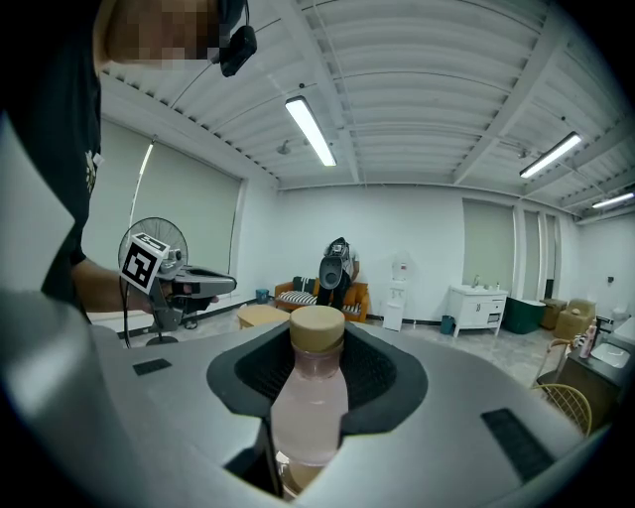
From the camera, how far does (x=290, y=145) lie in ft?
7.342

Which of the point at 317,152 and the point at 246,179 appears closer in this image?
the point at 317,152

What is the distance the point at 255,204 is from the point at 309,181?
1.345m

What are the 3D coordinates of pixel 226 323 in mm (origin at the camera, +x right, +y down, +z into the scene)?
(-1487, 1214, 2173)

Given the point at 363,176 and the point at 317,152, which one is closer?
the point at 317,152

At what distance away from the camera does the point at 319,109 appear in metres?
1.463

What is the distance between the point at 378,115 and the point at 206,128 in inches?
98.48

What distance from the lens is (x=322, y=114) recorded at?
154.3 centimetres

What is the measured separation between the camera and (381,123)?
5.047 ft

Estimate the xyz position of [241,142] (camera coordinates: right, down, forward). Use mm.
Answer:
(-1273, -1863, 2115)

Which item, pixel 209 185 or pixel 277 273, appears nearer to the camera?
pixel 209 185

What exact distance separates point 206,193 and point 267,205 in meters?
1.421

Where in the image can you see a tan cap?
(317,329)

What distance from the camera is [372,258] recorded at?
291.6 cm

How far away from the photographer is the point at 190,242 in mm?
2139

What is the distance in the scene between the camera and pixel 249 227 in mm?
3052

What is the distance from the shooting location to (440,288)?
2.392m

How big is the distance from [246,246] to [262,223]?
68.6 centimetres
